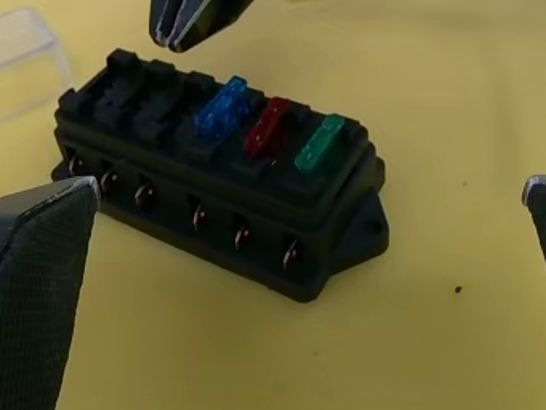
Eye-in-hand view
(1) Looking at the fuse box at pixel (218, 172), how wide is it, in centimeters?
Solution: Approximately 4.8 centimeters.
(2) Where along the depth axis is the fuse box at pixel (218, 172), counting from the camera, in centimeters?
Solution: Approximately 15.6 centimeters.
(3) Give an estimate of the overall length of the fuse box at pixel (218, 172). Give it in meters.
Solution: Approximately 0.100 meters.
